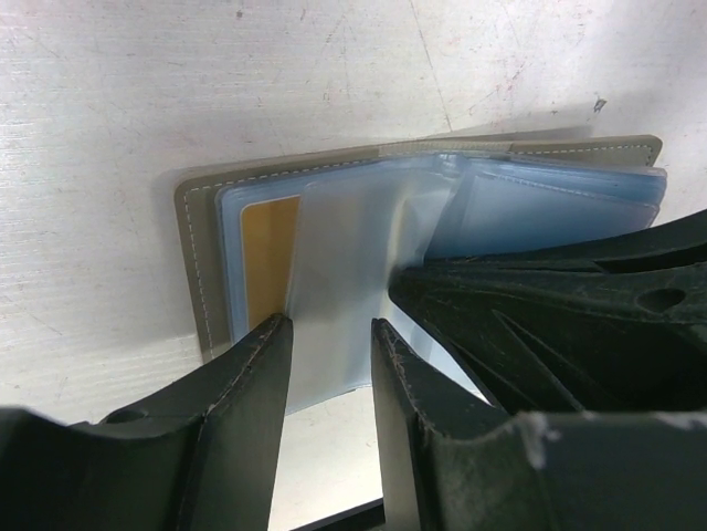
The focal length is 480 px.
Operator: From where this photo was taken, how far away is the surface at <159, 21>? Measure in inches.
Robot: Its depth is about 4.0 in.
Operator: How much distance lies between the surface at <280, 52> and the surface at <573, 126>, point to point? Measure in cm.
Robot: approx 11.0 cm
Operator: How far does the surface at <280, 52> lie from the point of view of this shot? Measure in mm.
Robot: 114 mm.
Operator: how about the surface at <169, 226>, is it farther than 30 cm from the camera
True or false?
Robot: false
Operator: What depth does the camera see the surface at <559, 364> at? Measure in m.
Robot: The surface at <559, 364> sits about 0.138 m away.
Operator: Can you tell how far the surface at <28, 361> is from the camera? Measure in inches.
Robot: 5.2 in or so.
